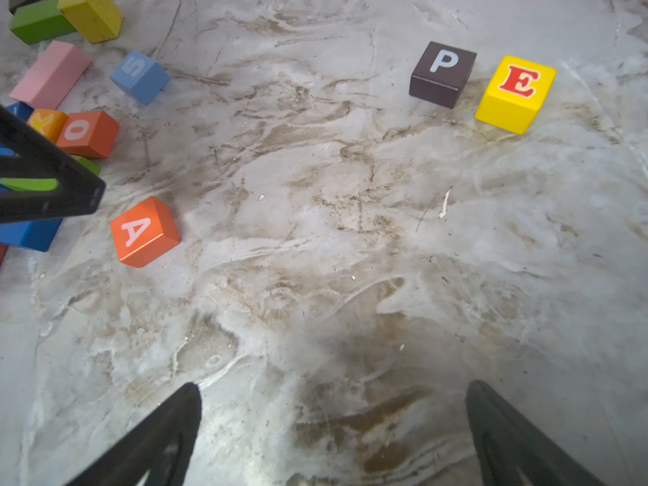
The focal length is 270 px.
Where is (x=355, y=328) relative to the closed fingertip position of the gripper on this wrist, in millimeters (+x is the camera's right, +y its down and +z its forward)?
(12, -9, 45)

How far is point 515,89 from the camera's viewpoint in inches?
5.62

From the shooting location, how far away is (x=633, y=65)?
155 millimetres

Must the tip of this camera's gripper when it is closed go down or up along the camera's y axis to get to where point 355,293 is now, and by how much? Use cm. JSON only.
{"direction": "up", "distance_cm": 2.5}

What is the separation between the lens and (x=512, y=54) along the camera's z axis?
17.3 cm

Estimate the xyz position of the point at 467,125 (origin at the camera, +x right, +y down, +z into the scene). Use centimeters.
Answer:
(8.8, -6.7, 16.3)

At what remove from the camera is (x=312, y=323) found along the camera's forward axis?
0.145 meters

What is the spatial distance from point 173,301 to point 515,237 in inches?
7.57

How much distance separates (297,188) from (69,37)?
0.292 metres

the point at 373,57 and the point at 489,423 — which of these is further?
the point at 373,57

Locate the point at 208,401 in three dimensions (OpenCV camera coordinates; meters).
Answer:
(-0.059, 0.076, 0.143)

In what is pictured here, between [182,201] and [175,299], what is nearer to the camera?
[175,299]

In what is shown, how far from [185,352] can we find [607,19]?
322 mm

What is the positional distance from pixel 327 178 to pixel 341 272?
0.057 metres

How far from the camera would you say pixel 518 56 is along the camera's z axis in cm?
17.2

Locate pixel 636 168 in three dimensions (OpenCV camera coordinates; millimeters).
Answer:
(165, -36, 137)

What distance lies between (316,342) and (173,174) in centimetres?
14.7

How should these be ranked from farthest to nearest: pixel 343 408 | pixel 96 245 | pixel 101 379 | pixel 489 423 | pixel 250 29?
pixel 250 29
pixel 96 245
pixel 101 379
pixel 343 408
pixel 489 423

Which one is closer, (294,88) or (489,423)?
(489,423)

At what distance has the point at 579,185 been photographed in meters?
0.140

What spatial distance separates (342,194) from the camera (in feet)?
0.541

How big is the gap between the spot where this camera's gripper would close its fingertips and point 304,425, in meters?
0.049

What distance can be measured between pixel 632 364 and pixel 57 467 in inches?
11.02

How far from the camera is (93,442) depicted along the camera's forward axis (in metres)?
0.148

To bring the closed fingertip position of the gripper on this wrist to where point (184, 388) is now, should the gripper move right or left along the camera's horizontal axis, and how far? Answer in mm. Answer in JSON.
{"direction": "left", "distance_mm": 49}

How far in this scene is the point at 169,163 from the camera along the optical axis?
198mm

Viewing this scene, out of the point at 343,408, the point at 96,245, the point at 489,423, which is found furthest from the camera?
the point at 96,245
